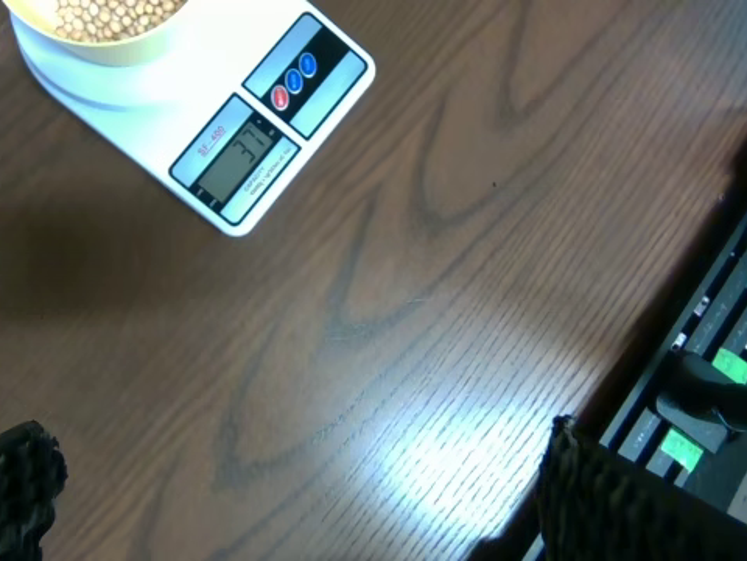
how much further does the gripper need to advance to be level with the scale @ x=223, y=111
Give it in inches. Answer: 10.4 inches
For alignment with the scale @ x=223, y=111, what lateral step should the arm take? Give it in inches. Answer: 2.0 inches left
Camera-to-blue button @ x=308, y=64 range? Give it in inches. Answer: 13.0 inches
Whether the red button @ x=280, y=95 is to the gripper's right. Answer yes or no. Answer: no
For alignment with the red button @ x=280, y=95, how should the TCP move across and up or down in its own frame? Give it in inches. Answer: 0.6 inches left, 1.4 inches up
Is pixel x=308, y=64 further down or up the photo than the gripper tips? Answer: up
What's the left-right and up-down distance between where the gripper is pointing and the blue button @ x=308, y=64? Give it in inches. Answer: 0.1 inches right, 2.1 inches up
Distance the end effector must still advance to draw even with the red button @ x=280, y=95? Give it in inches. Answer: 10.8 inches
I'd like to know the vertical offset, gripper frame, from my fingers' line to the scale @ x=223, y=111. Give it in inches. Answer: 1.1 inches up
